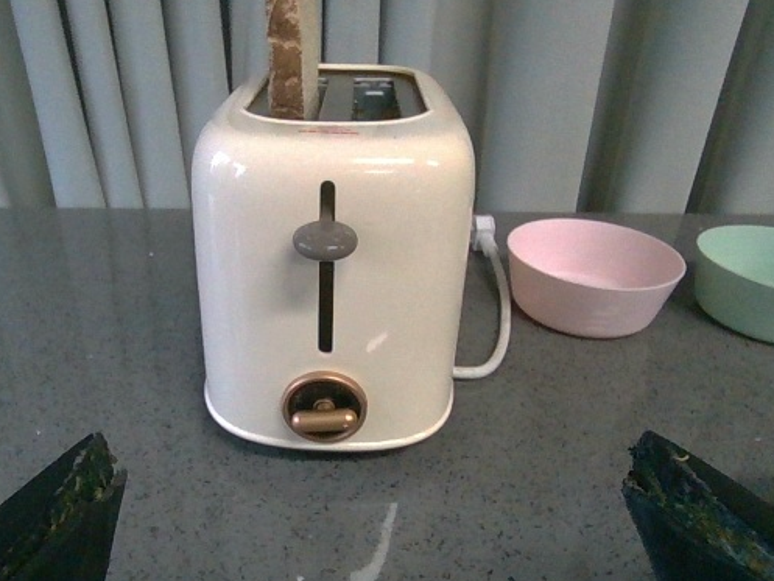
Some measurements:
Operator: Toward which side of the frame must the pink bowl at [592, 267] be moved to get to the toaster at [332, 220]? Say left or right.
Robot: Left.
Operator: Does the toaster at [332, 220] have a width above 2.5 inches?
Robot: Yes.
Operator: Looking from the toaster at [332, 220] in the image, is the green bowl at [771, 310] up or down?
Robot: Down.
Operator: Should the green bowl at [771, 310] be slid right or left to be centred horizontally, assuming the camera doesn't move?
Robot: Left.
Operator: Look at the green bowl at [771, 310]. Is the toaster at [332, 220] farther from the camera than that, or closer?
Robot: Closer.
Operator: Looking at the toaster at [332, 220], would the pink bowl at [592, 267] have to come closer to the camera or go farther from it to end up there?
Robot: Closer.
